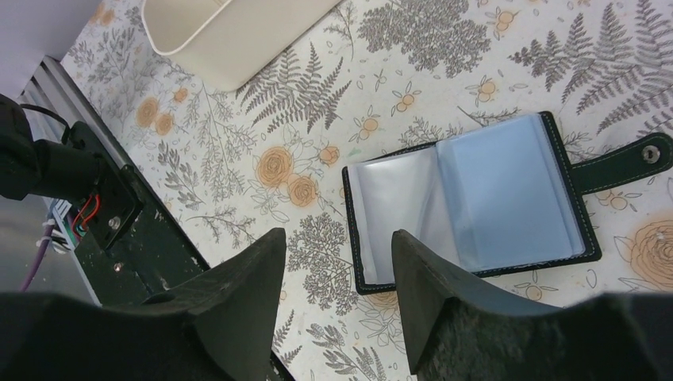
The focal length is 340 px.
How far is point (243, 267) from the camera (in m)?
0.10
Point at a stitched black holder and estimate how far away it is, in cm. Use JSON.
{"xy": [644, 158], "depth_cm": 18.8}
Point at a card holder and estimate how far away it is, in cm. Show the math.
Position in the image: (478, 190)
Endpoints: (500, 124), (522, 270)
Apparent size = sqrt((522 - 500)^2 + (270 - 124)^2) = 148 px
True size ≈ 9.9 cm
Distance = focal length * true size / apparent size = 340 * 9.9 / 148 = 22.7 cm
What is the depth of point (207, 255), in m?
0.33
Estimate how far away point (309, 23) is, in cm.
33.6
